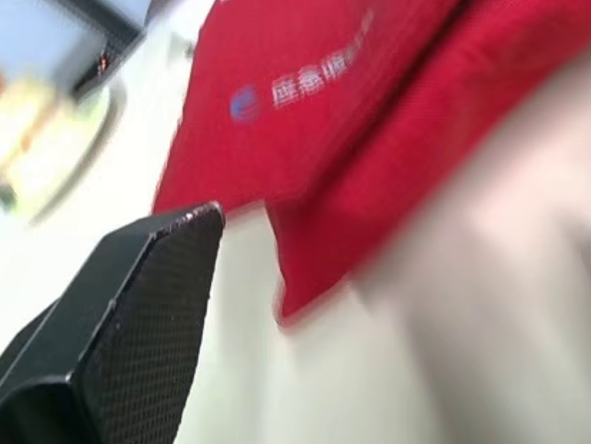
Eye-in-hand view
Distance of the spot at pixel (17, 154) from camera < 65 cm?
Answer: yes
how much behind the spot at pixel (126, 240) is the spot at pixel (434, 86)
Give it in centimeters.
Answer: 2.7 cm
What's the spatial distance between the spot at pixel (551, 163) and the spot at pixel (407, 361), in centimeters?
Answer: 5.6 cm
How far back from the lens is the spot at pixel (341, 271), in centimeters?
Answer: 13.3 cm
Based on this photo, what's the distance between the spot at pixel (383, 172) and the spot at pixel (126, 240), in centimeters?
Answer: 5.7 cm
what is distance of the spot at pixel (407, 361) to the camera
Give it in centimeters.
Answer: 12.4 cm
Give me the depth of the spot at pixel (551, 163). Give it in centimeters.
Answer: 12.2 cm
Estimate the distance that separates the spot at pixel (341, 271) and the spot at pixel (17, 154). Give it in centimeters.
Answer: 33.1 cm
